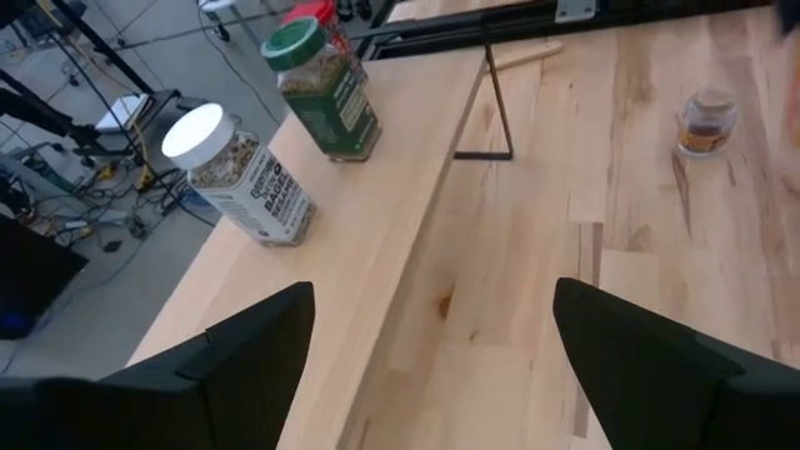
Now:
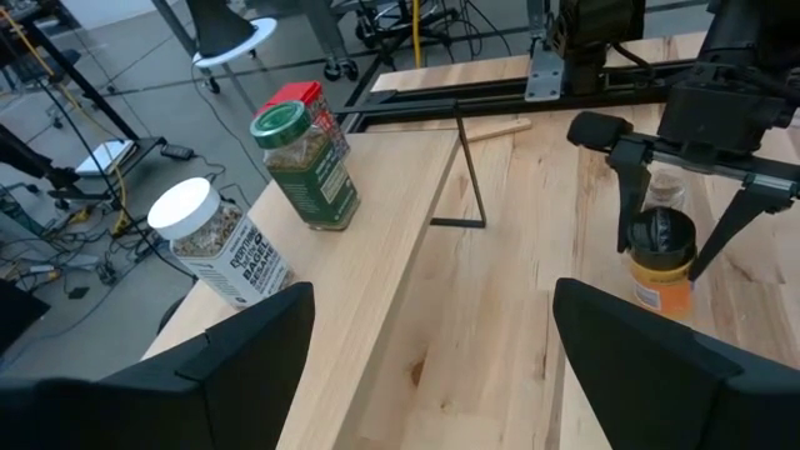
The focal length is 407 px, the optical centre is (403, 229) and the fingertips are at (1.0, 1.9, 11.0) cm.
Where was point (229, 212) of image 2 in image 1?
[245, 140]
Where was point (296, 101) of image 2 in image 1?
[309, 17]
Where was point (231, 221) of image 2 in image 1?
[248, 150]
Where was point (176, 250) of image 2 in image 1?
[194, 181]
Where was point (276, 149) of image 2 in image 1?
[291, 70]
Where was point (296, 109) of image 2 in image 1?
[310, 25]
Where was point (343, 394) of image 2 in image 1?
[365, 340]
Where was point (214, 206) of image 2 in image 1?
[229, 133]
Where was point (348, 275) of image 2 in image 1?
[369, 209]
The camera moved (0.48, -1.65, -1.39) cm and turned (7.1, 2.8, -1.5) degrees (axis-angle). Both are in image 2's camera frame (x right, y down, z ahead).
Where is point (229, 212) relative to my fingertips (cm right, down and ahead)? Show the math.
Match in image 1: (245, 140)
Lens distortion: small
Without the rotation = (245, 140) rotated by (-7.1, -2.8, 1.5) degrees = (227, 186)
Parallax in y = 186 − 212 = -26 px
Pixels from centre = 186 − 229 = -43 px
Depth = (focal length × move down − pixels from centre × move ahead) / parallax = (407 × (-1.65) − (-43) × (-1.39)) / (-26) = (-671.55 − 59.77) / (-26) = -731.32 / (-26) = 28.1 cm
Right of the camera = (x − centre x) × depth / focal length = (229 − 403) × 28.1 / 407 = -12.0 cm
Down from the camera = (y − centre y) × depth / focal length = (212 − 229) × 28.1 / 407 = -1.2 cm
Offset = (right, down, depth) − fingertips = (-12.0, -1.2, 28.1) − (1.0, 1.9, 11.0) = (-13.0, -3.1, 17.1) cm
Between the fingers? no
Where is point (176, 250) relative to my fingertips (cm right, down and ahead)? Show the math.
Match in image 1: (194, 181)
Lens distortion: small
Without the rotation = (194, 181) rotated by (-7.1, -2.8, 1.5) degrees = (171, 225)
Parallax in y = 225 − 250 = -25 px
Pixels from centre = 225 − 229 = -4 px
Depth = (focal length × move down − pixels from centre × move ahead) / parallax = (407 × (-1.65) − (-4) × (-1.39)) / (-25) = (-671.55 − 5.56) / (-25) = -677.11 / (-25) = 27.1 cm
Right of the camera = (x − centre x) × depth / focal length = (176 − 403) × 27.1 / 407 = -15.1 cm
Down from the camera = (y − centre y) × depth / focal length = (250 − 229) × 27.1 / 407 = 1.4 cm
Offset = (right, down, depth) − fingertips = (-15.1, 1.4, 27.1) − (1.0, 1.9, 11.0) = (-16.1, -0.5, 16.1) cm
Between the fingers? no
